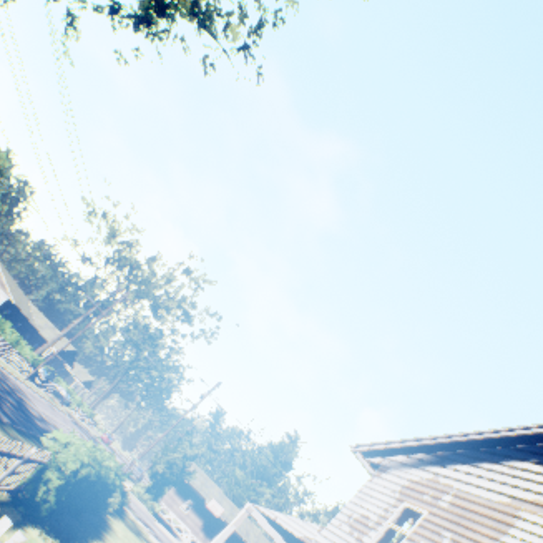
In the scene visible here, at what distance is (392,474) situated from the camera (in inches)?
619

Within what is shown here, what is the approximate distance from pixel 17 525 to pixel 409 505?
397 inches

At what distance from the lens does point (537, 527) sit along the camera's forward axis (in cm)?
1096

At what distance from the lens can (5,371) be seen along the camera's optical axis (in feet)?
120

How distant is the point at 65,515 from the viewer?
1370 centimetres

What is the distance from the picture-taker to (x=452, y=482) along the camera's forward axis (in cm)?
1380

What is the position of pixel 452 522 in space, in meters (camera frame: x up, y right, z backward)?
(-6.36, 4.55, -12.51)

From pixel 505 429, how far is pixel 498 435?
9.8 inches

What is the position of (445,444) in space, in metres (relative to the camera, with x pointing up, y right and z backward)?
(-5.15, 5.07, -14.97)

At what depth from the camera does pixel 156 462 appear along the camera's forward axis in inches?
1697

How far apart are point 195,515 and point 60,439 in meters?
48.2

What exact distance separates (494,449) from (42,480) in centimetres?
1151

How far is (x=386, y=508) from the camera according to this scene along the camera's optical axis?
1445 centimetres

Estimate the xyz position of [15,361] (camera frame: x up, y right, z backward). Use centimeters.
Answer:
(-831, -2279, -4573)

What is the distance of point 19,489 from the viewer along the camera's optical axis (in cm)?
1051

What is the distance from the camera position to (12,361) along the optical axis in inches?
1780

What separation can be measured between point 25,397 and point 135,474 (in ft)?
154
